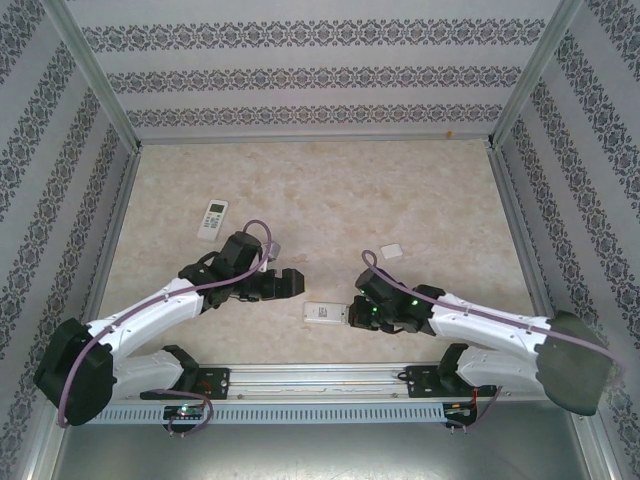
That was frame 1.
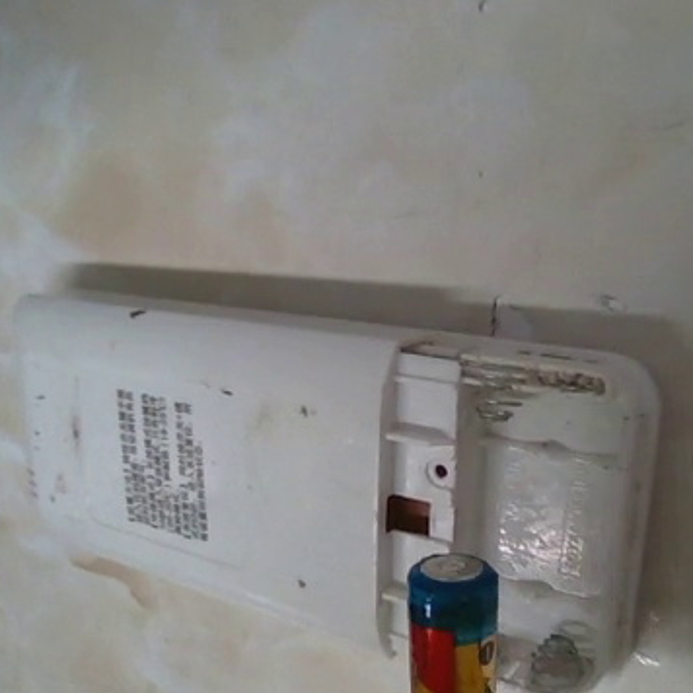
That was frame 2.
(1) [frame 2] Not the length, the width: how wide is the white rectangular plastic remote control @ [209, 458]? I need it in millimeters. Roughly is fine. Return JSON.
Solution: {"result_mm": 50}
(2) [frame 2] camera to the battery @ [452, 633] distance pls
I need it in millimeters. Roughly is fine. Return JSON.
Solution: {"result_mm": 82}
